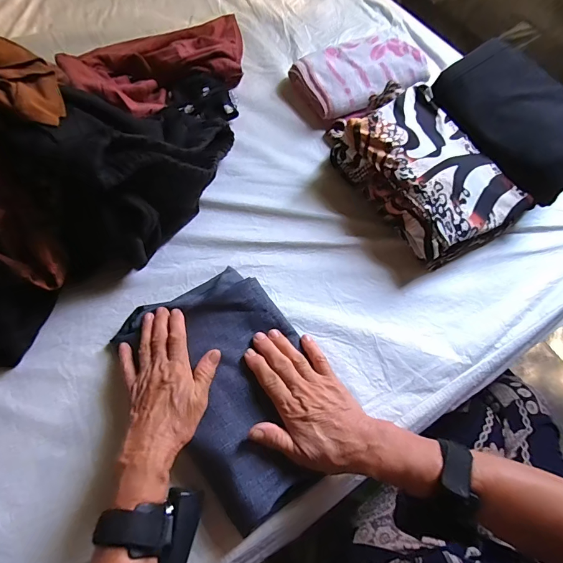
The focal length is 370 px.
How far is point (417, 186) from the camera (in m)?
0.497
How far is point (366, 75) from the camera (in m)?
0.606
